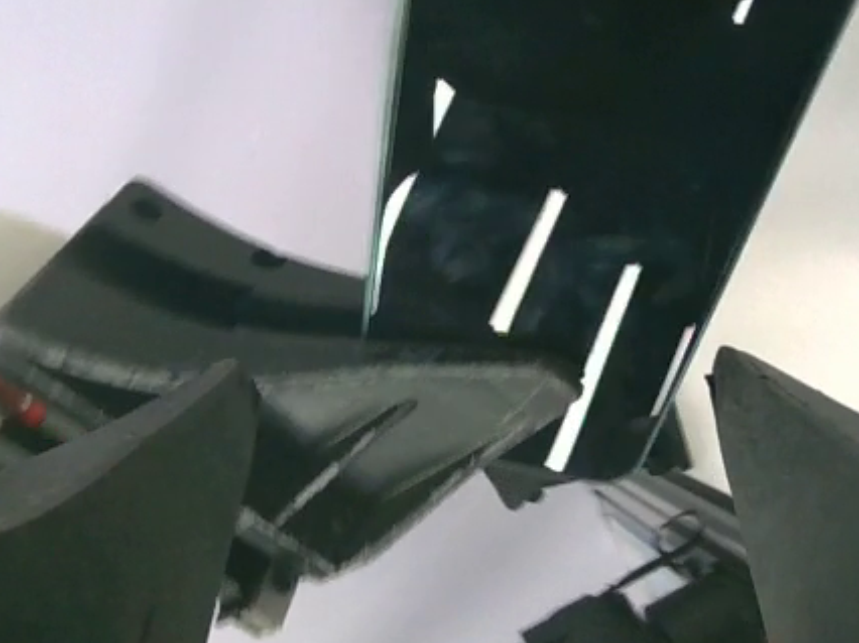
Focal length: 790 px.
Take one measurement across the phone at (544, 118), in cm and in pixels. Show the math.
True span ≈ 7.0 cm
Endpoints: (393, 84), (774, 172)
Apparent span = sqrt((774 - 393)^2 + (172 - 84)^2) = 391 px
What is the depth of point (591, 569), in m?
0.82
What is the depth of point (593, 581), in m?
0.82
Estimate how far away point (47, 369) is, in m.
0.17
